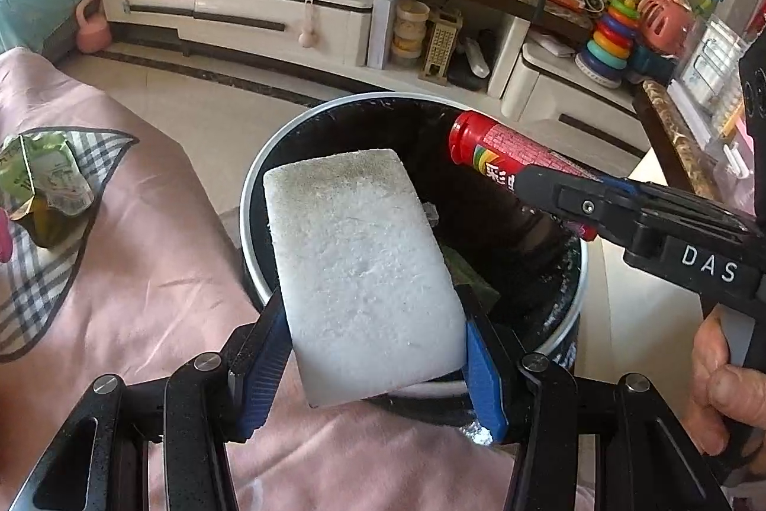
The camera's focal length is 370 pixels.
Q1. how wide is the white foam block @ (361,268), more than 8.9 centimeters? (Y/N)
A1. N

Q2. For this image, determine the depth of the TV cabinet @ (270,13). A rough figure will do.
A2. about 94 centimeters

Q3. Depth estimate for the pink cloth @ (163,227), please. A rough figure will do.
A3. about 18 centimeters

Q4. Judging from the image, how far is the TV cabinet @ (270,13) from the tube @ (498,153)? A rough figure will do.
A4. about 99 centimeters

